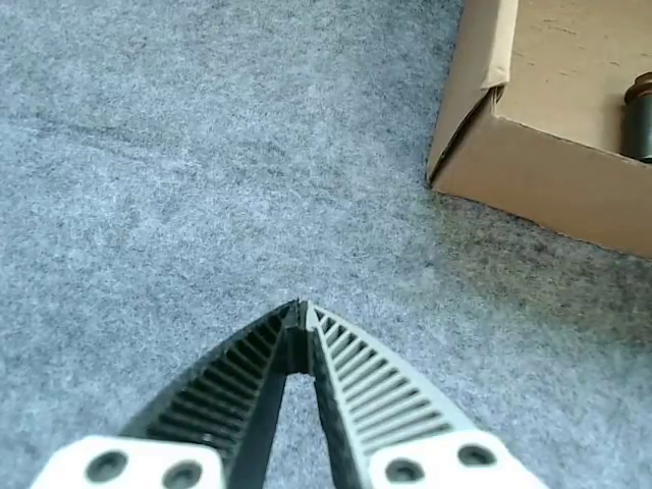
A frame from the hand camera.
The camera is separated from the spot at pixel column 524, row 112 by 19.7cm.
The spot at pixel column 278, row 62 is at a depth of 19.6cm.
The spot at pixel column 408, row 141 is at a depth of 19.0cm.
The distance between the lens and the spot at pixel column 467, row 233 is 18.0cm.
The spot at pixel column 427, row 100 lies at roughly 19.8cm from the camera.
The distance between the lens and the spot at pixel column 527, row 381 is 16.5cm.
